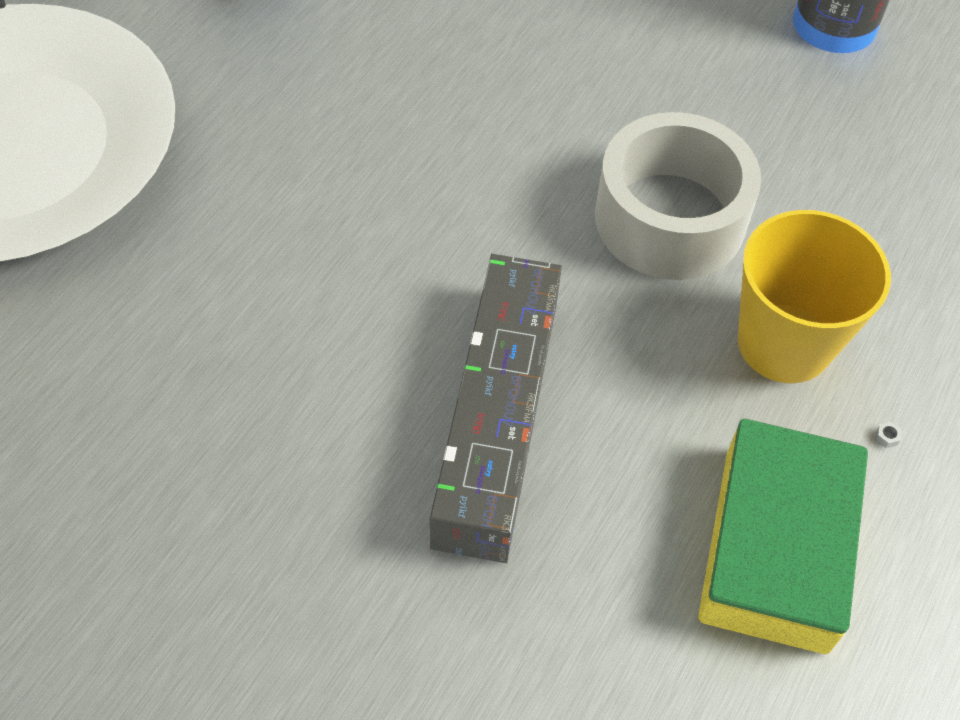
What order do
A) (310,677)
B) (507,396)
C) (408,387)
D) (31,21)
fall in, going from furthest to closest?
1. (31,21)
2. (408,387)
3. (507,396)
4. (310,677)

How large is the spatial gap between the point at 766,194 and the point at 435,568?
346 mm

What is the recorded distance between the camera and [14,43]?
2.872 ft

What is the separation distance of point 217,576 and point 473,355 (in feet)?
0.613

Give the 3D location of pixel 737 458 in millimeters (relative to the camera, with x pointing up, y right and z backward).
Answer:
(-54, 141, -683)

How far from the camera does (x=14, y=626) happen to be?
0.661 metres

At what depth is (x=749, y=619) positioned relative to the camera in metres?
0.650

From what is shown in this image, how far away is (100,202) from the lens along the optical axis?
31.37 inches

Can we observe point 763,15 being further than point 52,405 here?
Yes

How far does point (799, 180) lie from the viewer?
33.13 inches

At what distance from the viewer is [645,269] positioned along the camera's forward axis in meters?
0.792

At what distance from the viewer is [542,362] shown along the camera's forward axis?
0.710m

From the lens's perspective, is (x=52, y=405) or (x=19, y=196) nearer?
(x=52, y=405)

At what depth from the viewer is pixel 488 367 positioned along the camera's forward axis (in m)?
0.707

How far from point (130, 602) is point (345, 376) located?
0.179 m

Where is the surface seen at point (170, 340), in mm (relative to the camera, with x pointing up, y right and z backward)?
(12, -189, -760)

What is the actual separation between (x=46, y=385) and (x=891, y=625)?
501 mm
